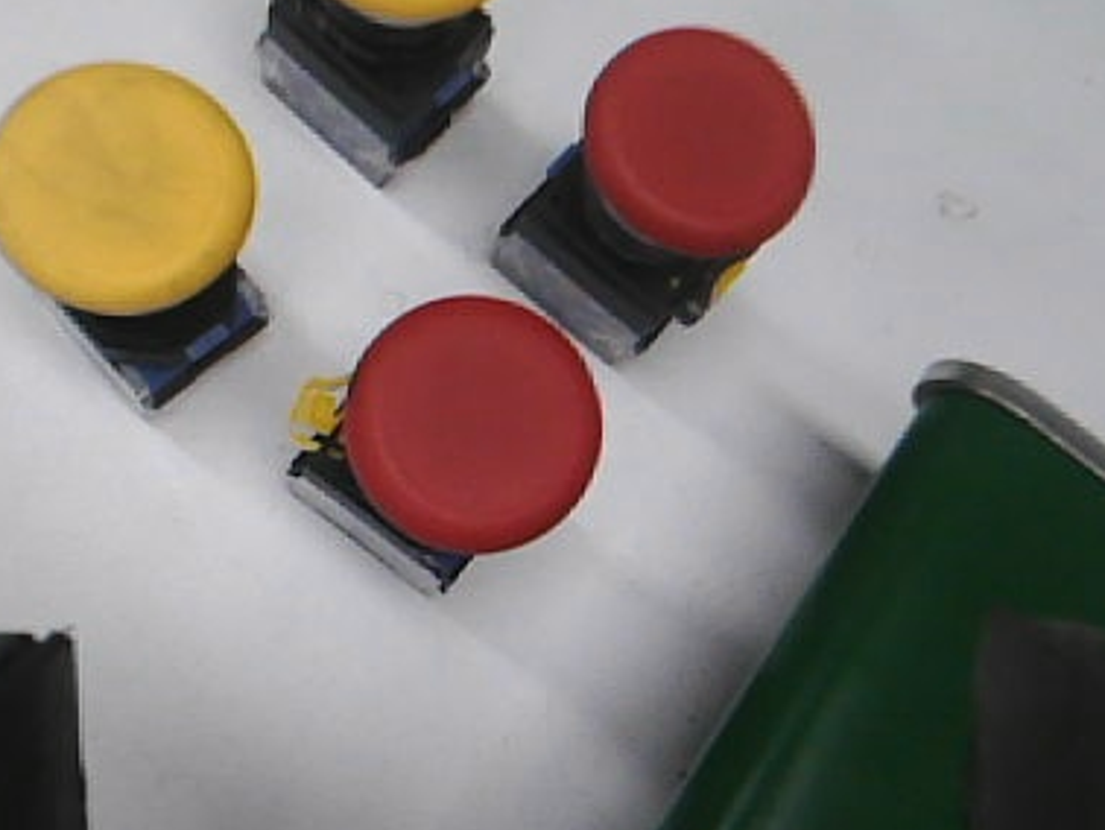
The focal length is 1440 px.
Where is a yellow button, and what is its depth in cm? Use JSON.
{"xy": [118, 165], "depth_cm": 20.7}
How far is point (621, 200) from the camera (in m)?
0.223
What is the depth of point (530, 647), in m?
0.278
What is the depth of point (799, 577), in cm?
29.2
